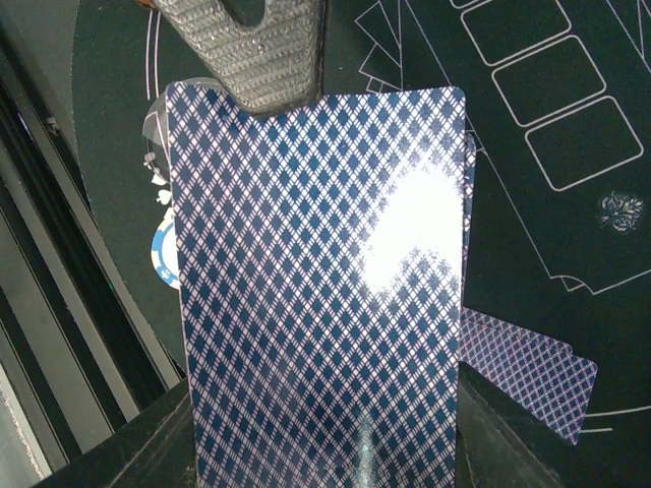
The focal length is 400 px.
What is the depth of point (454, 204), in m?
0.079
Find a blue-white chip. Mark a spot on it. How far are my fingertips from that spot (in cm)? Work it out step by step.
Where the fingertips would meet: pixel (332, 383), depth ≈ 9.6 cm
Blue-white chip: pixel (164, 244), depth ≈ 19.3 cm
Ahead = object depth − fingertip depth = 19.3 − 9.6 = 9.7 cm
Right of the fingertips ≈ -7.9 cm
Down from the fingertips ≈ -3.4 cm
Total distance = √(ahead² + right² + down²) = √(9.7² + (-7.9)² + (-3.4)²) = 13.0 cm
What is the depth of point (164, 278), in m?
0.191
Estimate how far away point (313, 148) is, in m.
0.079
